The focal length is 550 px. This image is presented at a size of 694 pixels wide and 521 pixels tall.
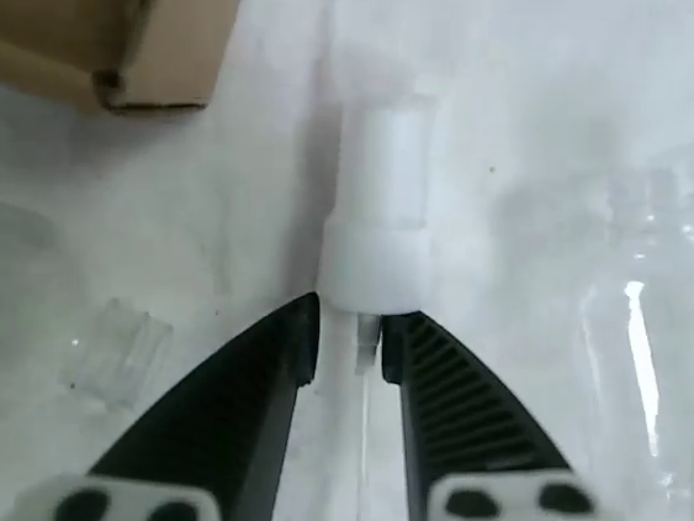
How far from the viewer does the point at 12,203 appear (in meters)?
0.133

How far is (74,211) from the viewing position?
134 millimetres

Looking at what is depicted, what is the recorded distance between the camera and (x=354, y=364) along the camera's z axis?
5.44 inches

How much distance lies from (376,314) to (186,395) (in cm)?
4.5

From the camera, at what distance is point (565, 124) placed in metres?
0.128

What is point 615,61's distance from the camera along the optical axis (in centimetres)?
12.4

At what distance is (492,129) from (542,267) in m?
0.036

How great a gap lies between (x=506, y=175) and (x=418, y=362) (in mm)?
50

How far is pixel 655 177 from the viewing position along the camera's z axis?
0.129 meters

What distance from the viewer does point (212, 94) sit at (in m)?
0.127

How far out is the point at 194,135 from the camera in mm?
130

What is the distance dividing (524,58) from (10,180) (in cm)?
12.1

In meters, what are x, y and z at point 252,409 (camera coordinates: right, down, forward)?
(-0.017, 0.027, 0.101)

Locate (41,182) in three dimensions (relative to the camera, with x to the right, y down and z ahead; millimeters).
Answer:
(-71, -18, 132)

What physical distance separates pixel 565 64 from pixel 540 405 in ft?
0.272

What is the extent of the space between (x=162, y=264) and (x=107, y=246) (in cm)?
1.3

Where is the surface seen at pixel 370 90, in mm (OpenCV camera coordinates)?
(5, -39, 127)

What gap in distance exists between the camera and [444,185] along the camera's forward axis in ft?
0.432
